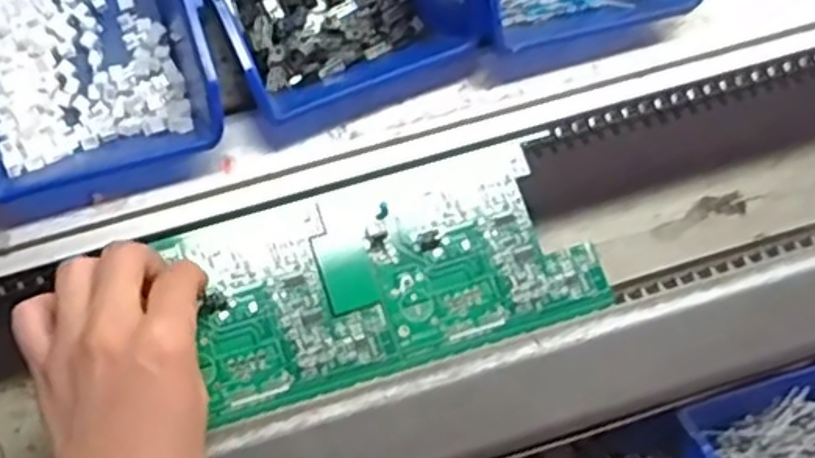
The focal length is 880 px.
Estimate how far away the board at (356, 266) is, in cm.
43.1
